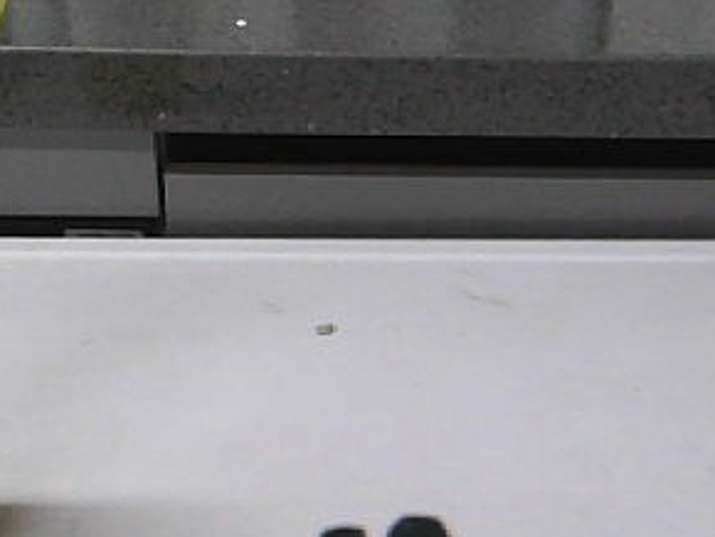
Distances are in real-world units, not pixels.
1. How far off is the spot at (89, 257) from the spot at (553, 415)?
24.3 cm or so.
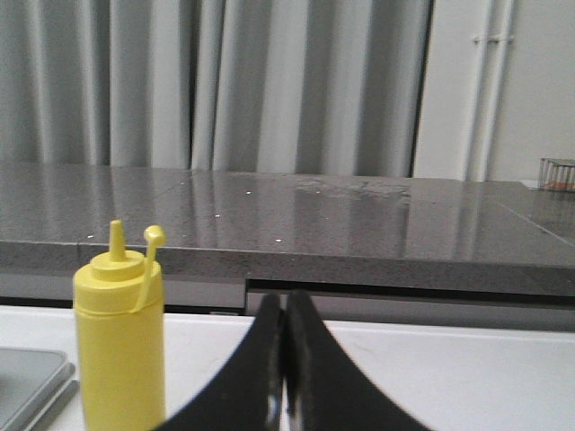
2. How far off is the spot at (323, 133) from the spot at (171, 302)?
73.0 cm or so.
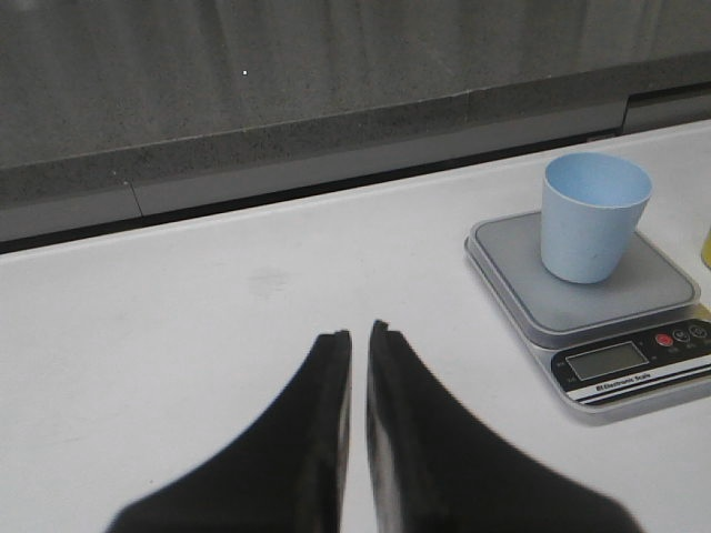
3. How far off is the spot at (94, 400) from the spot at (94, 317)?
9.7 cm or so.
